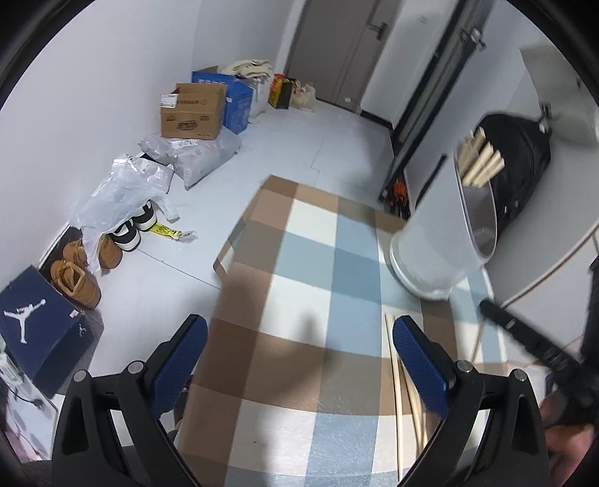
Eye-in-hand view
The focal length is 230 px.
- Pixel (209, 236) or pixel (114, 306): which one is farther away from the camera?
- That would be pixel (209, 236).
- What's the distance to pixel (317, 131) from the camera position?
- Approximately 57.5 inches.
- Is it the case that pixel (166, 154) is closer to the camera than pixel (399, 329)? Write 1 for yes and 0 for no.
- 0
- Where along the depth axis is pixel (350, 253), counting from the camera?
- 11.0 inches, roughly.
